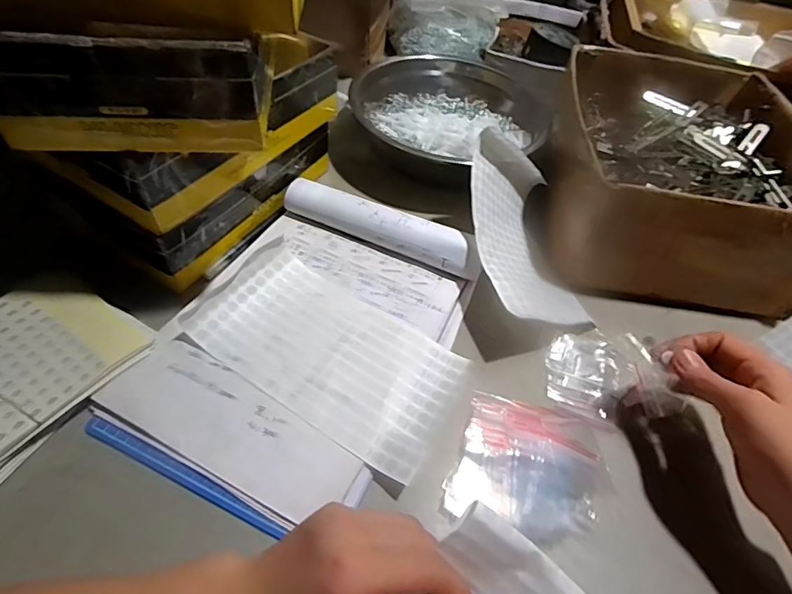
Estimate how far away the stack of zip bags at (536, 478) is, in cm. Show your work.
Edge pixels: (463, 438), (611, 487)
Physical size ≈ 12.5 cm
Apparent size = √((611 − 463)² + (487 − 438)²) = 156 px
Focal length ≈ 480 px
Distance = focal length × physical size ÷ apparent size = 480 × 12.5 ÷ 156 = 38.5 cm
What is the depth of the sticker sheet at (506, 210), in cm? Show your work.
Edge pixels: (487, 128), (555, 325)
Physical size ≈ 21.4 cm
Apparent size = √((555 − 487)² + (325 − 128)²) = 208 px
Distance = focal length × physical size ÷ apparent size = 480 × 21.4 ÷ 208 = 49.4 cm
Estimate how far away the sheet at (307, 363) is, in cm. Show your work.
Edge pixels: (209, 295), (433, 438)
Physical size ≈ 23.3 cm
Apparent size = √((433 − 209)² + (438 − 295)²) = 266 px
Distance = focal length × physical size ÷ apparent size = 480 × 23.3 ÷ 266 = 42.0 cm
